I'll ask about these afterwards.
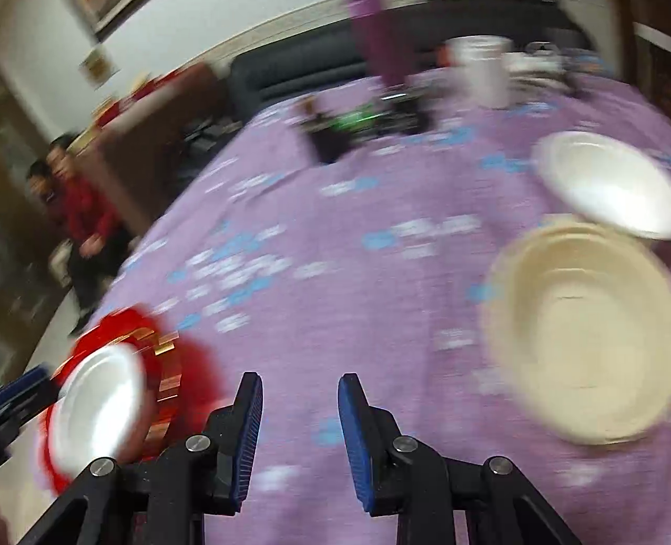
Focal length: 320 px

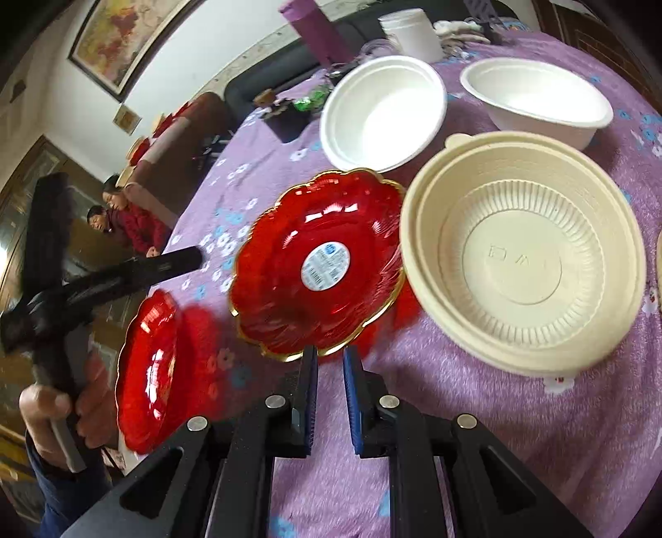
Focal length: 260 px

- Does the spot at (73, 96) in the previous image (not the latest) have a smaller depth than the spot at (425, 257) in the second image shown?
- No.
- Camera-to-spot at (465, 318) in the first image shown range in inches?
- 8.6 in.
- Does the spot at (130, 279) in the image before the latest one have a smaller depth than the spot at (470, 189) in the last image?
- No.
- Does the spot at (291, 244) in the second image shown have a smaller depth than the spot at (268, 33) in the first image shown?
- Yes.
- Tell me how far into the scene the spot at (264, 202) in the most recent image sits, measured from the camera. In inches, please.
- 11.7 in.
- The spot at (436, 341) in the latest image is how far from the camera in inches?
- 5.3 in.
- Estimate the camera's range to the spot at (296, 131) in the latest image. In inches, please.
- 13.5 in.
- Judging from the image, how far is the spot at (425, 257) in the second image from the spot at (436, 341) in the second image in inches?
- 2.0 in.
